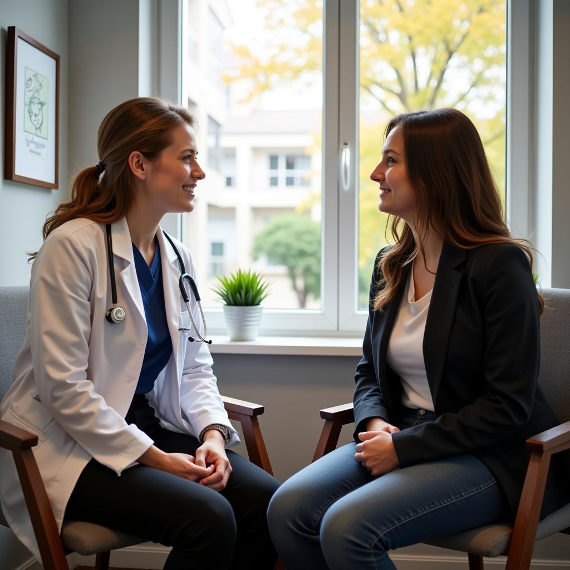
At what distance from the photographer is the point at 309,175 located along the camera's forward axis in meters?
2.36

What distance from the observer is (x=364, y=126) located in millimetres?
2326

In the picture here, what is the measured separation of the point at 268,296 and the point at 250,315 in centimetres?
24

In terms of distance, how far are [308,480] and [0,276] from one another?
3.45 ft

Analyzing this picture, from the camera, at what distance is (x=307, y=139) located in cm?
236

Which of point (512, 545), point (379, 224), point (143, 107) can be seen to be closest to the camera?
point (512, 545)

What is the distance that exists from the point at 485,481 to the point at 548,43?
1.52 metres

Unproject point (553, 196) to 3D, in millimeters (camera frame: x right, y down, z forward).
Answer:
(880, -291, 2045)

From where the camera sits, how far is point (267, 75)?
93.9 inches

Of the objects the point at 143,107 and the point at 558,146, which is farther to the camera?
the point at 558,146

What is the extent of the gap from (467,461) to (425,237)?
0.54 meters

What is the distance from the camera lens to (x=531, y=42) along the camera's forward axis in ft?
7.27

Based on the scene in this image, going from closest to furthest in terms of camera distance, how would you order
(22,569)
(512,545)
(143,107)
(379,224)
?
(512,545)
(143,107)
(22,569)
(379,224)

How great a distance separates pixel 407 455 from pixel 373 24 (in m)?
1.65

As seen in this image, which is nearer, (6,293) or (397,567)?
(6,293)

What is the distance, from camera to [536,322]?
1.33 m

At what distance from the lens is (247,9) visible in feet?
7.79

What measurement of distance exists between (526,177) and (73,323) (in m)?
1.65

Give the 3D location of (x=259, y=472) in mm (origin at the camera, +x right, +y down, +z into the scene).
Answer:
(-61, 456, 1513)

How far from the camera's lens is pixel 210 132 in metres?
2.41

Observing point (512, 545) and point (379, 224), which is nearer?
point (512, 545)

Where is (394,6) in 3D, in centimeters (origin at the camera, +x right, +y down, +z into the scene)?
(40, -103, 229)

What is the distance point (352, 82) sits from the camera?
2.29 metres
